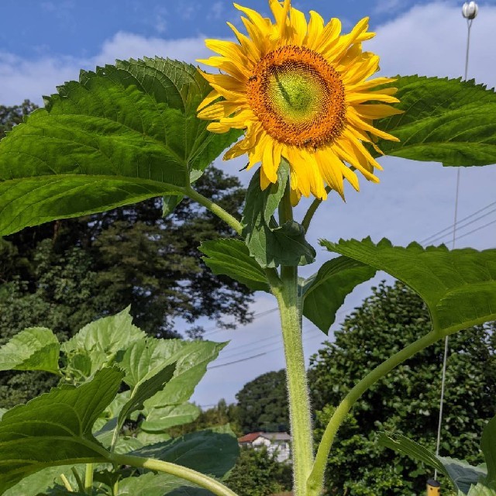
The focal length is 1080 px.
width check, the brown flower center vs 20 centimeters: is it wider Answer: no
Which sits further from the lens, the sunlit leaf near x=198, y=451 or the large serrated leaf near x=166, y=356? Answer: large serrated leaf
